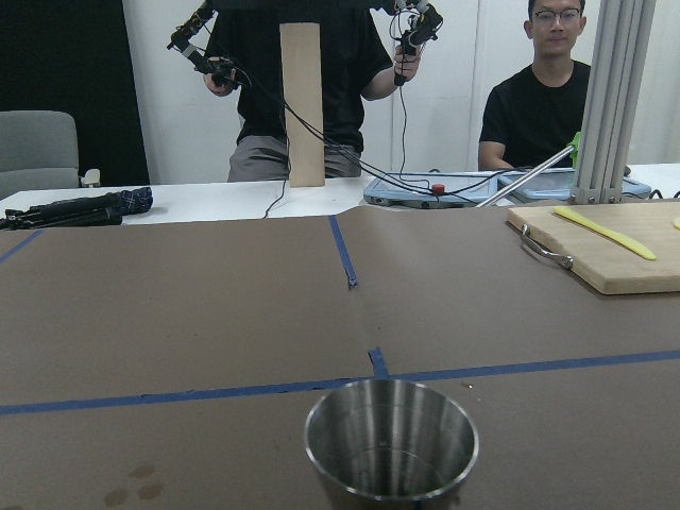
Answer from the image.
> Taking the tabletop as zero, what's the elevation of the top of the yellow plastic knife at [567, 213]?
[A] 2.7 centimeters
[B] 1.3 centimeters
[A]
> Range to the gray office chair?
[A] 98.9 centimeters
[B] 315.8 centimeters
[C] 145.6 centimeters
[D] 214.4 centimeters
[D]
